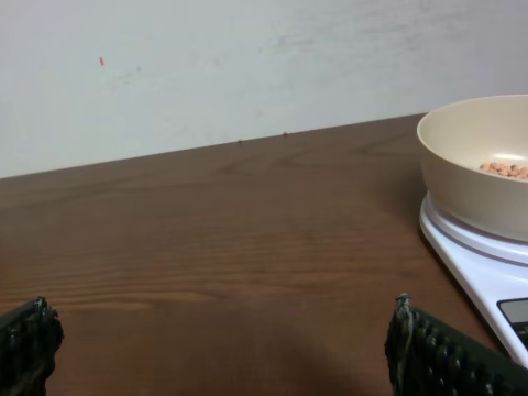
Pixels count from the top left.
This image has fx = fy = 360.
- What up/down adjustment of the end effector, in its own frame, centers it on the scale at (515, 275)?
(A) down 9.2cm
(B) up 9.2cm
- (A) down 9.2cm
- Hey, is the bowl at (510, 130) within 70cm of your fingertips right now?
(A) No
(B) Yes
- (B) Yes
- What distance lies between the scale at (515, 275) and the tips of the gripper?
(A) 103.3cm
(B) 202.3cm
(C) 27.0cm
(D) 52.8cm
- (C) 27.0cm
